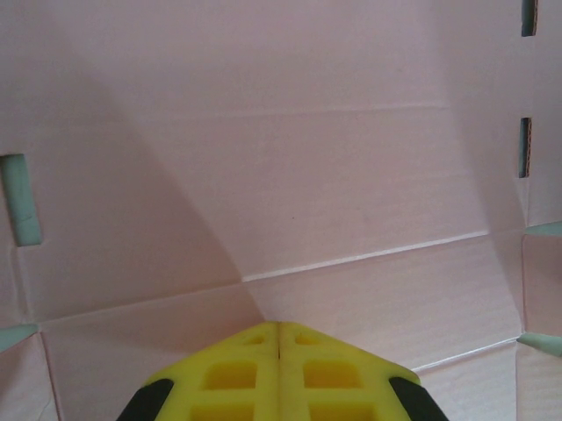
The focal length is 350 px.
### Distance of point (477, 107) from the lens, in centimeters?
Close to 11 cm.

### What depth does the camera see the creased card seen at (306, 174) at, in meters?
Approximately 0.09 m.

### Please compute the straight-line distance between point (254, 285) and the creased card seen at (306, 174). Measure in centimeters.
Best guess: 3 cm.

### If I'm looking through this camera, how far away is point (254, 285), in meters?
I'd say 0.09 m.

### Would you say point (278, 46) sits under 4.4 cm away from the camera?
No

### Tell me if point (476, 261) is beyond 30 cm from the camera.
No

